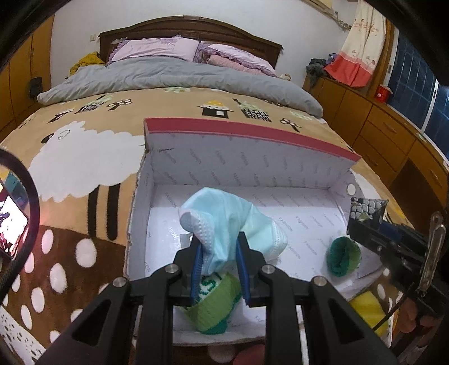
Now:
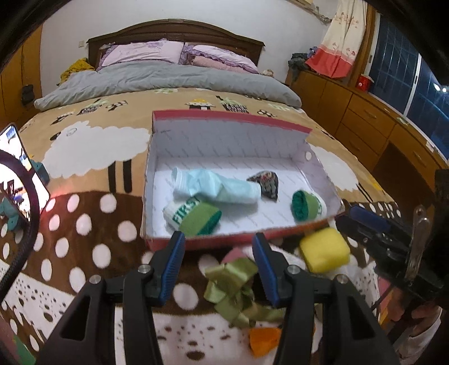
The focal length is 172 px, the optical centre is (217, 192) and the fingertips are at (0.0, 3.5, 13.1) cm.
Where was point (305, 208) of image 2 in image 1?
[346, 262]
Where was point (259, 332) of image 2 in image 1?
out of view
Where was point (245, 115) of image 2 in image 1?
[279, 132]
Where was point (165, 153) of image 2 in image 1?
[166, 178]
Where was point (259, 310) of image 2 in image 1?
out of view
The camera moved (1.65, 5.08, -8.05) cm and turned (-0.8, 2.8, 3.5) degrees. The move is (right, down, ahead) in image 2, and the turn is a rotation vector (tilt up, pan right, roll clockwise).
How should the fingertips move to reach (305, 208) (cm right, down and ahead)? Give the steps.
In image 1: (346, 262)
Lens distortion: too large to triangulate
Estimated depth ≈ 22.6 cm
Right of the camera ≈ 12.9 cm
Down from the camera ≈ 2.3 cm
Offset = (right, down, depth) - fingertips = (12.9, 2.3, 22.6) - (0.0, 3.5, 13.1) = (12.9, -1.2, 9.5) cm
Would closing now pinch that exact spot? no
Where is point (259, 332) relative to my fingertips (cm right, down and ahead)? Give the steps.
In image 1: out of view, so can't triangulate
Estimated depth ≈ 12.1 cm
Right of the camera ≈ 4.1 cm
Down from the camera ≈ 13.5 cm
Offset = (right, down, depth) - fingertips = (4.1, 13.5, 12.1) - (0.0, 3.5, 13.1) = (4.1, 10.0, -1.0) cm
Would closing now pinch that exact spot? no
